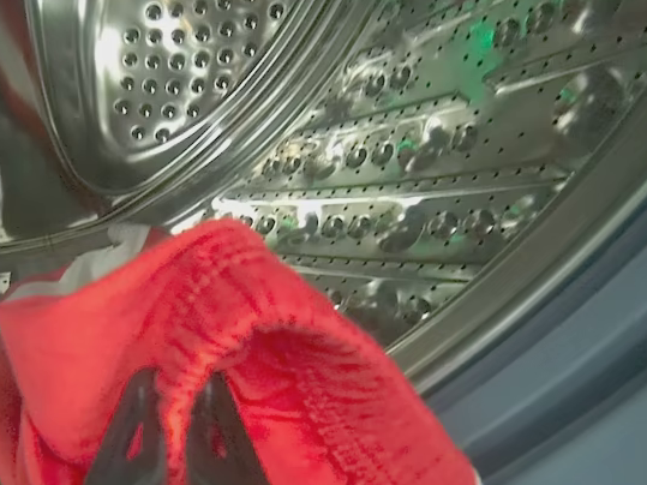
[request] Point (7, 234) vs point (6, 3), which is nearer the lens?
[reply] In the comparison between point (7, 234) and point (6, 3), the closer to the camera is point (6, 3).
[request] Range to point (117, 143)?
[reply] Point (117, 143) appears at a camera distance of 370 millimeters.
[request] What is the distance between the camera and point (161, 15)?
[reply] Point (161, 15) is at a depth of 352 millimeters.
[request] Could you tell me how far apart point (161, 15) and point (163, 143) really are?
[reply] The distance from point (161, 15) to point (163, 143) is 76 millimeters.
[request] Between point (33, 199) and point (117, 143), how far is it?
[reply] Straight-line distance, point (117, 143) to point (33, 199): 67 millimeters.
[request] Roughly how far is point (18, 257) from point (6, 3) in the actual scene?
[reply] From point (18, 257) to point (6, 3) it is 149 millimeters.
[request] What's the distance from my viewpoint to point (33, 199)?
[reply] The z-distance from the camera to point (33, 199) is 359 millimeters.
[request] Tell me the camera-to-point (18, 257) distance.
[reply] In camera coordinates, point (18, 257) has a depth of 351 millimeters.
